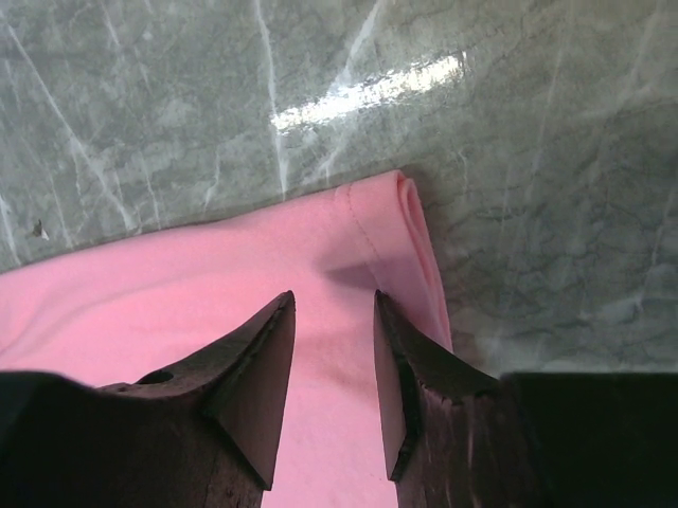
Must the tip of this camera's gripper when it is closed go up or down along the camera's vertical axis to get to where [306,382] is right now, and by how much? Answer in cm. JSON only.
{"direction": "down", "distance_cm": 4.1}

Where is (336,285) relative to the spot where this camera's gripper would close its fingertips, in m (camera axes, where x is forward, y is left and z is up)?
(0.011, -0.001, 0.006)

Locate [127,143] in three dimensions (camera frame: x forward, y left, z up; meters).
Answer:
(0.190, 0.101, 0.050)

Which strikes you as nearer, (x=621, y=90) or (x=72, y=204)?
(x=621, y=90)

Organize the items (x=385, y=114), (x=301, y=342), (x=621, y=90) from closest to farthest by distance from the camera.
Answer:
(x=621, y=90) < (x=385, y=114) < (x=301, y=342)

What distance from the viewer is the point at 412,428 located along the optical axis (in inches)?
2.40

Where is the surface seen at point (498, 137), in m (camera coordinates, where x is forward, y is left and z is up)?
(0.116, -0.042, 0.032)

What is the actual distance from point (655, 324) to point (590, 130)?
58mm

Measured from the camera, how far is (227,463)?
0.240 ft

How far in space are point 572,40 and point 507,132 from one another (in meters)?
0.026

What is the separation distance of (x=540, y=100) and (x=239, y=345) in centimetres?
9.7

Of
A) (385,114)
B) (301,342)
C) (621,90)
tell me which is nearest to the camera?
(621,90)

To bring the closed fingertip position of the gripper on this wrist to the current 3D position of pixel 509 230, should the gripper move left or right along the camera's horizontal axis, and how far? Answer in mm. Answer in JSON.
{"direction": "right", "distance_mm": 54}

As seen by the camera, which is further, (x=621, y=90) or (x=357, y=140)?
(x=357, y=140)

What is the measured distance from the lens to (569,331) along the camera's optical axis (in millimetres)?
129

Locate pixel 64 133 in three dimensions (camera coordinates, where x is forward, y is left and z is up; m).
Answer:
(0.210, 0.144, 0.060)

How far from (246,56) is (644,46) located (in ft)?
0.380

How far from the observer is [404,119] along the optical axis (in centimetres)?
12.6

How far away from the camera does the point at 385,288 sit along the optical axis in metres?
0.148

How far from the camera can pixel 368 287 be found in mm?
153

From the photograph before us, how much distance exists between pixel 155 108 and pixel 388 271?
12.0 centimetres

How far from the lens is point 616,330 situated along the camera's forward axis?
0.401 feet

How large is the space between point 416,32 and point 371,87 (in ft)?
0.066

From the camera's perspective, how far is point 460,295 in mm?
142

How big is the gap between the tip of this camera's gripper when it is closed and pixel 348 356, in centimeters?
3.5

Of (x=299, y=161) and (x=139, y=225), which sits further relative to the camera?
(x=139, y=225)

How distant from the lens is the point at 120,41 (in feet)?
0.550
